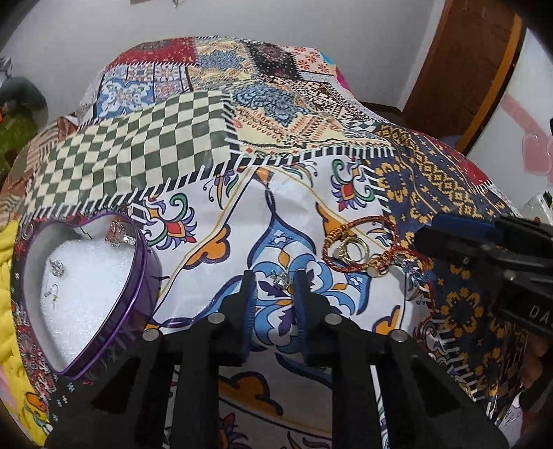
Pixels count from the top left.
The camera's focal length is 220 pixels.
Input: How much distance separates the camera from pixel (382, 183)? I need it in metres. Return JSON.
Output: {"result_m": 0.180}
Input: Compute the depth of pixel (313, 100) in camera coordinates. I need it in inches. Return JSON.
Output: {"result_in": 18.4}
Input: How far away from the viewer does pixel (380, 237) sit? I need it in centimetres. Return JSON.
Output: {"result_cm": 16.5}
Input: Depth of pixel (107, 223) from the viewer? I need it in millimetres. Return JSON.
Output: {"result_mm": 103}
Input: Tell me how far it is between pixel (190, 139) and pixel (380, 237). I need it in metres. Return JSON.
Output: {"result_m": 0.173}
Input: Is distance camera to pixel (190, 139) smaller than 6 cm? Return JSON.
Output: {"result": false}
